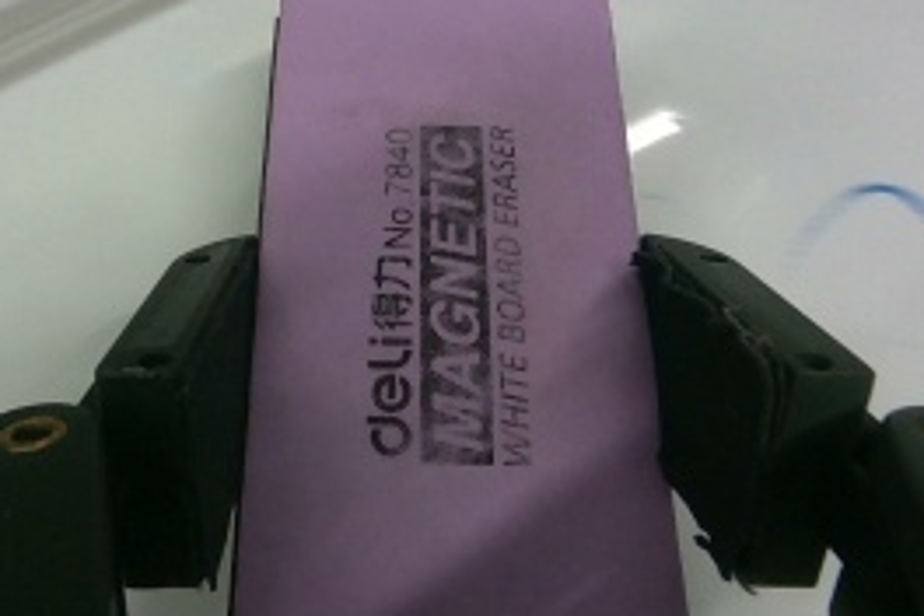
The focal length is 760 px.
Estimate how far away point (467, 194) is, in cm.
9.1
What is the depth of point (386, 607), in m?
0.075
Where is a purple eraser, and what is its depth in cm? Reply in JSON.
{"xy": [460, 544], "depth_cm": 7.7}
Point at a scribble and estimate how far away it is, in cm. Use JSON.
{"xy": [876, 190], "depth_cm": 13.0}
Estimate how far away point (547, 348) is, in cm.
8.5
